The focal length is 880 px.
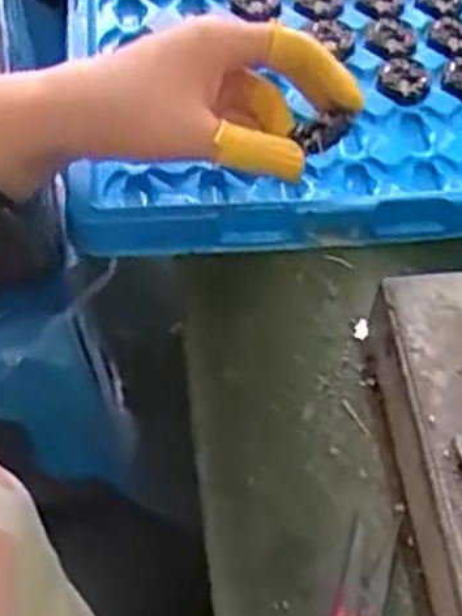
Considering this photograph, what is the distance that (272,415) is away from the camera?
41.1 centimetres

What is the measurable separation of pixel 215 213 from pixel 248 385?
0.326 ft

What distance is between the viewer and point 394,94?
0.530 meters

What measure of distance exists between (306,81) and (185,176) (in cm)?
9.3

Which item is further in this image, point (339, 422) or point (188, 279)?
point (188, 279)

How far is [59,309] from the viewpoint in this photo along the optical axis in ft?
2.677

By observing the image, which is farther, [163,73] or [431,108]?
[431,108]

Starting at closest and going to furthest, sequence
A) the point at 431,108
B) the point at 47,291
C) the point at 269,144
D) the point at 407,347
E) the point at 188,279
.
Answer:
the point at 407,347, the point at 269,144, the point at 188,279, the point at 431,108, the point at 47,291

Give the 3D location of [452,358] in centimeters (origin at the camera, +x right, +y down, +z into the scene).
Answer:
(9.5, 2.2, 37.3)

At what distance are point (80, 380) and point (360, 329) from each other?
0.507 meters

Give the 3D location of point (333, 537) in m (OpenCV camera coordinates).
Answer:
(0.045, 0.100, 0.378)

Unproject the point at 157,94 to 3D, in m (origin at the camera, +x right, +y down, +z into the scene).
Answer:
(-0.034, -0.098, 0.416)

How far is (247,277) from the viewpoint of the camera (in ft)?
1.511

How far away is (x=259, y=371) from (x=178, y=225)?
0.308ft

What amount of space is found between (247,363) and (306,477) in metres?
0.063

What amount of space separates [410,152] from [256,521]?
0.240 meters

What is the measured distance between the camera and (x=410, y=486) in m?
0.365

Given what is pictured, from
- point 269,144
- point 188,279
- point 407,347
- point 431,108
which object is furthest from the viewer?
point 431,108

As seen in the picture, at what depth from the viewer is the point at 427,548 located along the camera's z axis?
1.151 feet

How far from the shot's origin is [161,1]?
22.81 inches

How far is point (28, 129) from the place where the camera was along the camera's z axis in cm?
43.6

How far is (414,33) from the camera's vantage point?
567 millimetres

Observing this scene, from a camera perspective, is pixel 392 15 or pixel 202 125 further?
pixel 392 15
